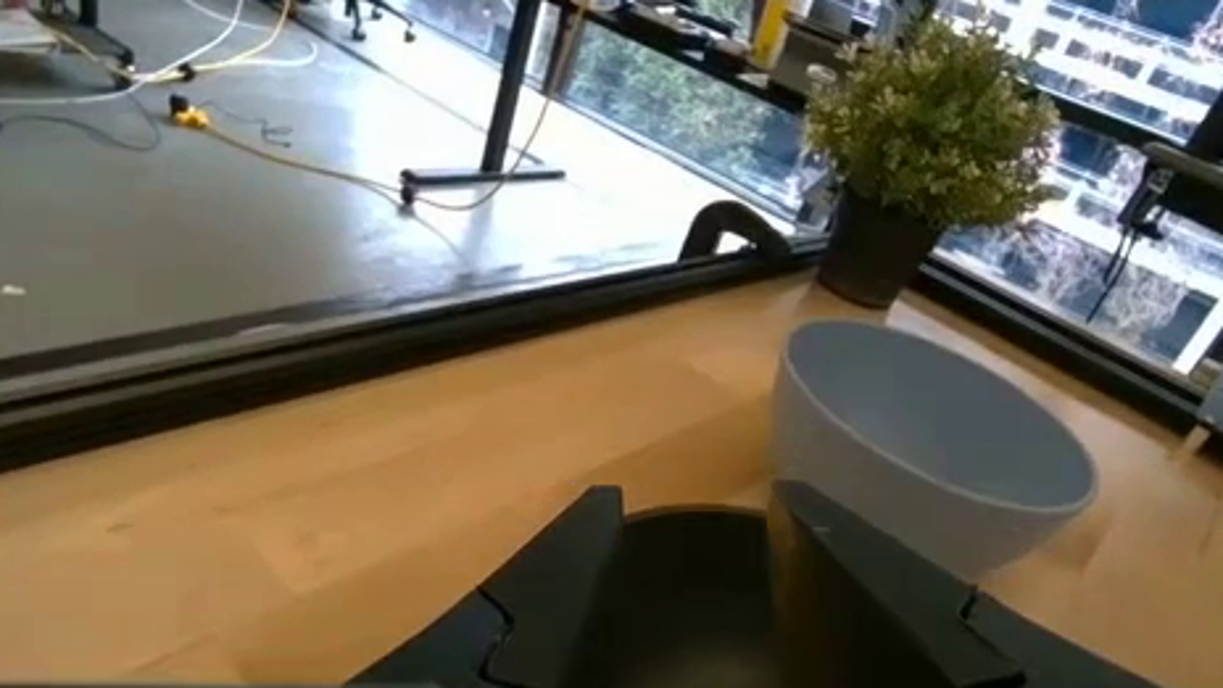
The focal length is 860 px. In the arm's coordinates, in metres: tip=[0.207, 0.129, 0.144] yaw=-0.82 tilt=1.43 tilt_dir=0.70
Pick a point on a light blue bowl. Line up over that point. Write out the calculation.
Light blue bowl: pixel (910, 433)
Where the gripper would land: below the picture
Offset right in the picture ≈ 0.207 m
Offset up in the picture ≈ 0.309 m
Picture right, in the arm's axes = (cos(yaw), sin(yaw)) = (cos(-0.82), sin(-0.82)) = (0.682, -0.731)
Picture up, in the arm's axes = (-sin(yaw), cos(yaw)) = (0.731, 0.682)
Move = offset right × picture right + offset up × picture up = 0.207 × (0.682, -0.731) + 0.309 × (0.731, 0.682) = (0.367, 0.059) m
Goal = tip + move = (0.207, 0.129) + (0.367, 0.059) = (0.574, 0.188) m
Distance to move = √(0.367² + 0.059²) = 0.372 m
Lined up to begin with (within 0.02 m)? 0.372 ≥ 0.02, so no
